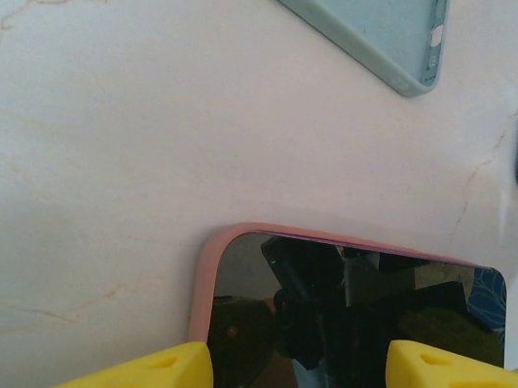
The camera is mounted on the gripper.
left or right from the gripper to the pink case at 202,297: left
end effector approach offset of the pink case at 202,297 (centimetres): 0.9
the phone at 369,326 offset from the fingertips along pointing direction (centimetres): 2.7
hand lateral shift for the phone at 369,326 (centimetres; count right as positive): +2.3
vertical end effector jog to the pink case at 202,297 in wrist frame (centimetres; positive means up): +1.2
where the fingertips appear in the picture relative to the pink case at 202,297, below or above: below
